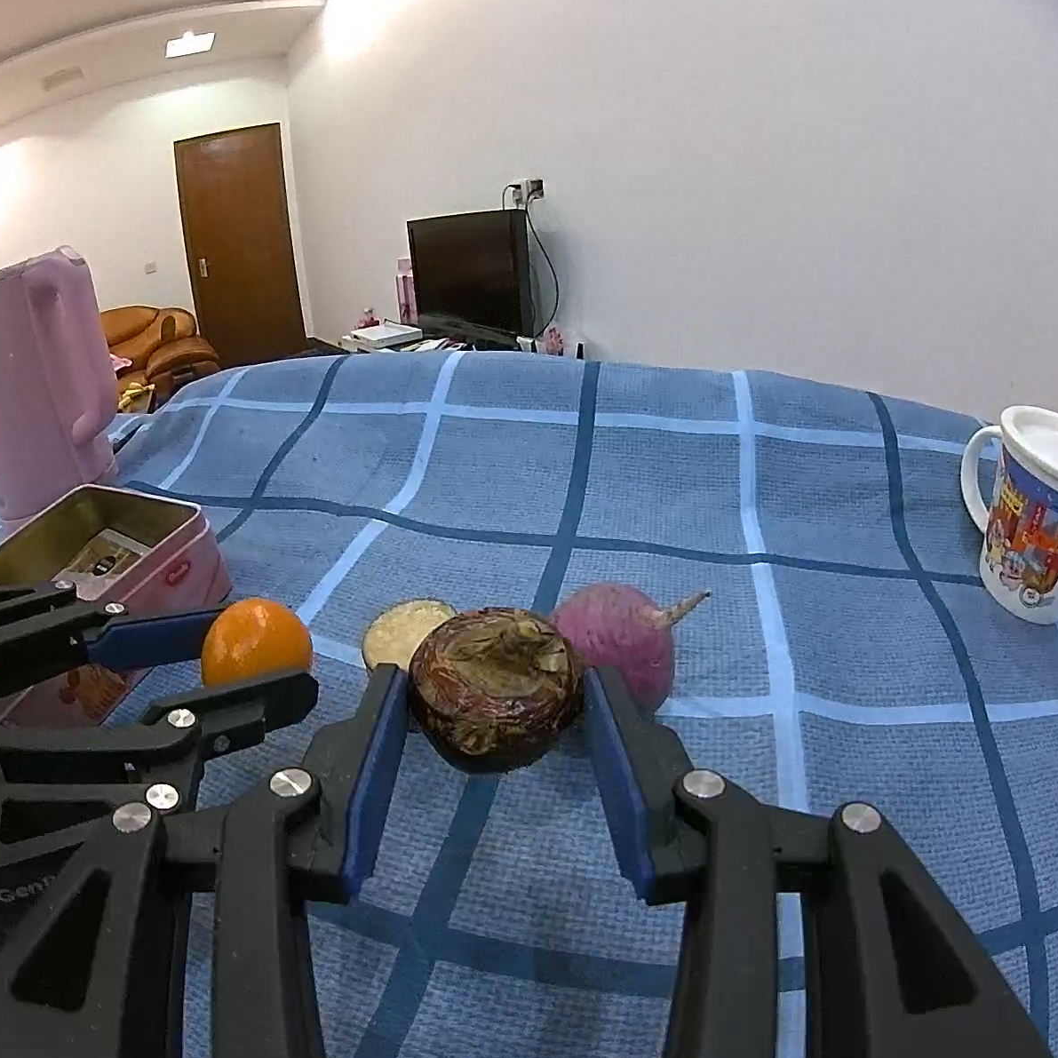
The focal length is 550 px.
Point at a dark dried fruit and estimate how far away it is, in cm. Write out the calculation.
Location: (497, 681)
Edge pixels: (429, 739), (561, 635)
Size in the image = sqrt((561 - 429)**2 + (739 - 635)**2) = 168 px
Actual size ~ 3.7 cm
Depth = focal length * actual size / size in the image = 550 * 3.7 / 168 = 12.1 cm
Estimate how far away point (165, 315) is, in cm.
310.0
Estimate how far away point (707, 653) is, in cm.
20.8
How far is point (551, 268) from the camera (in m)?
1.615
